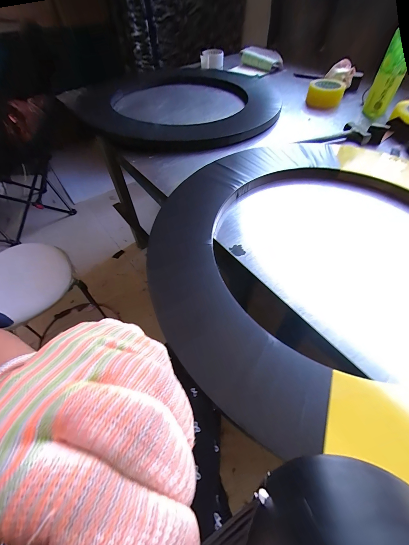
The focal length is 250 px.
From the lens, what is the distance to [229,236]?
413 millimetres

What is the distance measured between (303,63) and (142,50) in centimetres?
72.1

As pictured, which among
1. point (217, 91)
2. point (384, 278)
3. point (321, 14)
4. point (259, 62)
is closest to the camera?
point (384, 278)

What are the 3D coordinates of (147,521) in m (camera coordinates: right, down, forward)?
(-0.015, 0.066, 0.066)

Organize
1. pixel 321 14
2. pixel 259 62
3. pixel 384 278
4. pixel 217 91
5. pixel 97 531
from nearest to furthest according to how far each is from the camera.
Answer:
pixel 97 531, pixel 384 278, pixel 217 91, pixel 259 62, pixel 321 14

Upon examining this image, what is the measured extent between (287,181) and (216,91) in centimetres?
51.5

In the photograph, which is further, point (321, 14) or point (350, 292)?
point (321, 14)

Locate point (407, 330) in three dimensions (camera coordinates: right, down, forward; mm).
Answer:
(378, 108, 463)

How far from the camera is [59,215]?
1387mm

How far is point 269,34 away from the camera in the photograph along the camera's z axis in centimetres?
119.6

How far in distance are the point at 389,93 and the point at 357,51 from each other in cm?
53.3

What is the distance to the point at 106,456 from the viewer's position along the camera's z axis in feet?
0.23

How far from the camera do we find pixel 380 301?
500mm

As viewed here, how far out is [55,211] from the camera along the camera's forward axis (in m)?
1.36

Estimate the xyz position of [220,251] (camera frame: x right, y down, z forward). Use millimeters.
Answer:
(37, -49, 575)

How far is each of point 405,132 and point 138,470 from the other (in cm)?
85.8

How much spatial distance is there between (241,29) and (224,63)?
843 millimetres

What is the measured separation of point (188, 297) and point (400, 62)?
0.80 metres

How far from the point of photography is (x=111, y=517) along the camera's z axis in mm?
63

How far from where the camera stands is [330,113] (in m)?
0.73

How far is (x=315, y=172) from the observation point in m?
0.49

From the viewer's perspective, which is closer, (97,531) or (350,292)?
(97,531)

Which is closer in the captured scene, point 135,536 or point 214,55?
point 135,536
